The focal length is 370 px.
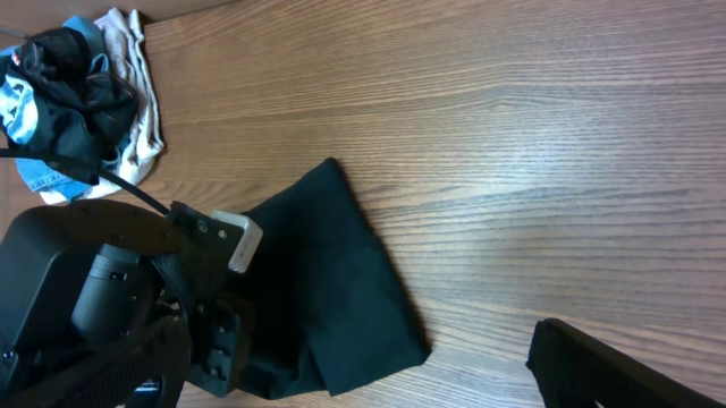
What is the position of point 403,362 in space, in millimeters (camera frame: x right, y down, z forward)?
(46, 169, 388)

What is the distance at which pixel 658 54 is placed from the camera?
0.32 metres

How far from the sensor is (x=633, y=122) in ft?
1.06

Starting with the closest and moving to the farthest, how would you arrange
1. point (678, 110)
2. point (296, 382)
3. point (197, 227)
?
1. point (197, 227)
2. point (678, 110)
3. point (296, 382)

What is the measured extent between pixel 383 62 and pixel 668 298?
14.03 inches

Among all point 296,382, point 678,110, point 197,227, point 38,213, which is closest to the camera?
point 38,213

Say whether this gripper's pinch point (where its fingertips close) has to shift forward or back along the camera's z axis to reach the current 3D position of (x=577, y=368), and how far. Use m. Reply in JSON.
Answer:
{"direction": "back", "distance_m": 0.018}

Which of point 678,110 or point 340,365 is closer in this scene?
point 678,110

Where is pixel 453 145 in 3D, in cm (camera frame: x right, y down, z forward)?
(9.9, -6.0, 38.9)

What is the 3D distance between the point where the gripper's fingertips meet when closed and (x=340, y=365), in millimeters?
358

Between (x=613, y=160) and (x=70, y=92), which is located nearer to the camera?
(x=613, y=160)

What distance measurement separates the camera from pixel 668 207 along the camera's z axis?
0.31 meters

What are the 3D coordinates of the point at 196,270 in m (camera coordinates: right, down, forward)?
(-0.112, 0.047, 0.252)

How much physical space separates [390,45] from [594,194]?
26.3 centimetres

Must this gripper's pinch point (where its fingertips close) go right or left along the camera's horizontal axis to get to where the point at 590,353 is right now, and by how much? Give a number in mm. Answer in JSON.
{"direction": "right", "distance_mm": 46}

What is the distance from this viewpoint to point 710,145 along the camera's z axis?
30.2 centimetres

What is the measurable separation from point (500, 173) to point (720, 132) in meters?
0.17

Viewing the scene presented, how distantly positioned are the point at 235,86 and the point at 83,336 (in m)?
0.41

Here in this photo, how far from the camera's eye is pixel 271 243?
465 millimetres

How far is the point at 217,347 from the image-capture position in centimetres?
27.0

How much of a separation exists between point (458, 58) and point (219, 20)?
0.36 m

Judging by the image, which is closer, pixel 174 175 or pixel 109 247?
pixel 109 247

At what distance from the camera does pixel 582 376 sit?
0.248ft

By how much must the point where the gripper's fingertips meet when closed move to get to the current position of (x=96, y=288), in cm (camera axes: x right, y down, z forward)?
(-12.7, 0.7, 8.2)

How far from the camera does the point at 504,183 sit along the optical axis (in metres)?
0.37

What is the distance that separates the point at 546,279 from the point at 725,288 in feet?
0.43

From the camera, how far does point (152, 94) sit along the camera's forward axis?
22.58 inches
